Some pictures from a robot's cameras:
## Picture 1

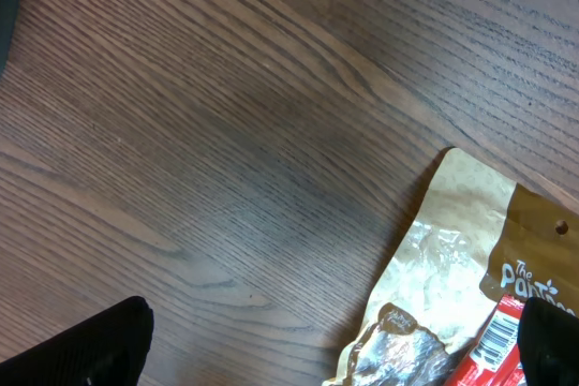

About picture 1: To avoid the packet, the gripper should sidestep left.
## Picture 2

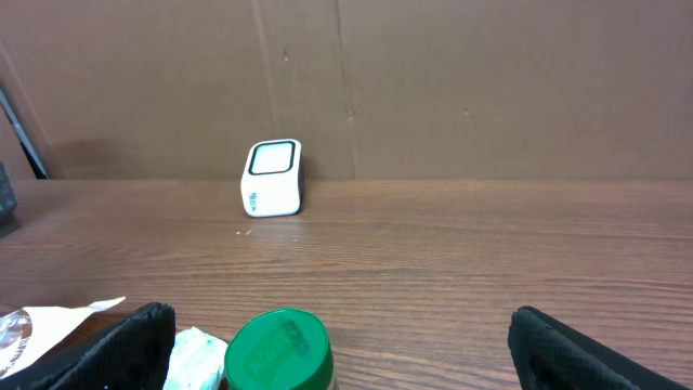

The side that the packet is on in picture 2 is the left.
